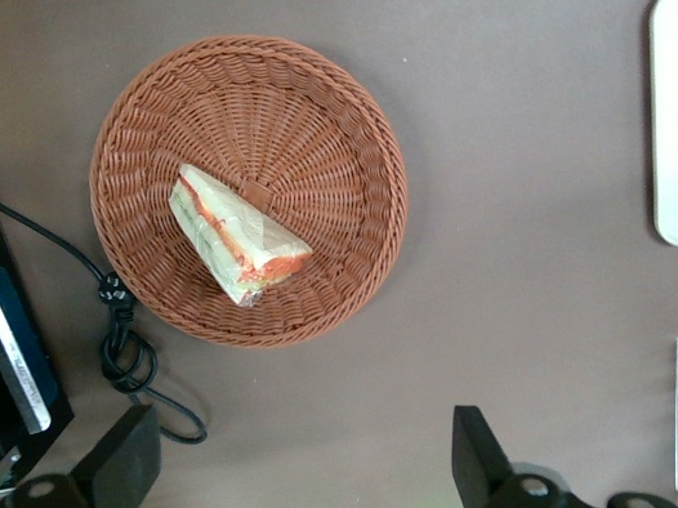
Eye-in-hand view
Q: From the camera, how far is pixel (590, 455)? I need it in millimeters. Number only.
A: 628
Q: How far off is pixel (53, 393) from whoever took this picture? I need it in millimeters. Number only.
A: 545
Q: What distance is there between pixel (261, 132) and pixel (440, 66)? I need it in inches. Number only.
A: 7.4
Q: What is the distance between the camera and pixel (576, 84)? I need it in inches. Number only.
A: 19.5
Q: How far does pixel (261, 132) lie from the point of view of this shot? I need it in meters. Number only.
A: 0.488
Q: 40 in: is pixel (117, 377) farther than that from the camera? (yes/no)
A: No.
